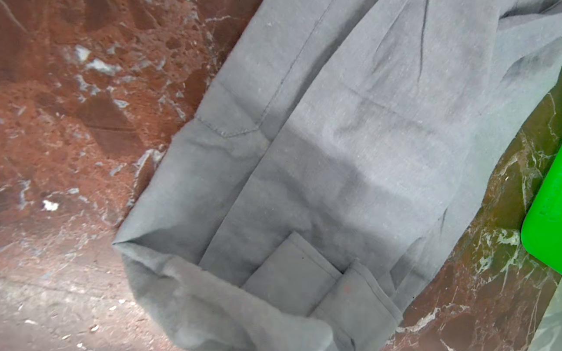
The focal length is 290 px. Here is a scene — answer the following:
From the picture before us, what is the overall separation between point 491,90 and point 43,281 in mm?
334

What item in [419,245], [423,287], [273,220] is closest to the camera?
[273,220]

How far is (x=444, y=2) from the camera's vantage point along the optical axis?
191 mm

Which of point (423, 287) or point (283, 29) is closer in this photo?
point (283, 29)

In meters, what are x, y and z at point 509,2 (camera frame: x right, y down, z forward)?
(0.167, -0.117, 0.222)

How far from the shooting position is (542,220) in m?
0.32

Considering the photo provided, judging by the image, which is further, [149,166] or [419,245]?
[419,245]

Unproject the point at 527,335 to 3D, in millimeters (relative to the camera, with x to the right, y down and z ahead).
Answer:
(373, 227, 416)

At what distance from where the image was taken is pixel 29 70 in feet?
0.47

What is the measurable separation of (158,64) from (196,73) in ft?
0.07

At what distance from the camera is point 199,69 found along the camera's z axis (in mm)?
171

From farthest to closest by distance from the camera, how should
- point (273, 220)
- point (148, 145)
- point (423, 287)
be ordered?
point (423, 287) > point (273, 220) > point (148, 145)

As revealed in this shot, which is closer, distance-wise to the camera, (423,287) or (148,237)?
(148,237)

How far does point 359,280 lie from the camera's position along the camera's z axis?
7.60 inches

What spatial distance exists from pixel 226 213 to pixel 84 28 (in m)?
0.11

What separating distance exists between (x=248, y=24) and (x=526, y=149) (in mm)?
326

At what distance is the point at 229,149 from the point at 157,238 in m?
0.07

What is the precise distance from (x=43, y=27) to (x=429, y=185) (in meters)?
0.24

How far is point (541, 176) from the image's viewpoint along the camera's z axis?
344mm

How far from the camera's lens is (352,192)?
0.652 feet

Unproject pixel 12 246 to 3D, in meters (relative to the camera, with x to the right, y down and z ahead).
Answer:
(-0.137, 0.034, 0.149)

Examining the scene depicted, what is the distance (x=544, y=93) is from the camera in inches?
11.45

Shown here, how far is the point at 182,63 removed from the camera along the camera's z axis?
0.550 ft
